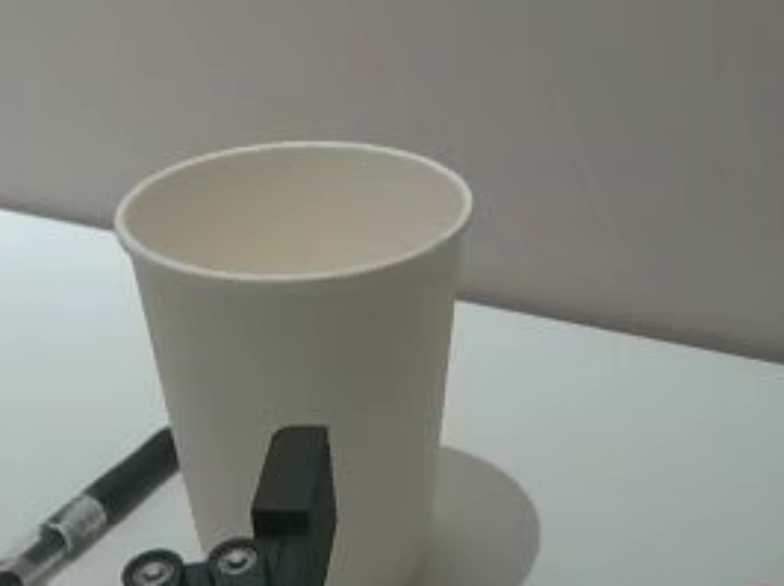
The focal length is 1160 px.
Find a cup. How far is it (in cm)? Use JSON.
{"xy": [269, 245], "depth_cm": 33.0}
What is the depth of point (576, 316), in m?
0.474
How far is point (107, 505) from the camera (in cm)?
34.7
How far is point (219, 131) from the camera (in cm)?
50.3
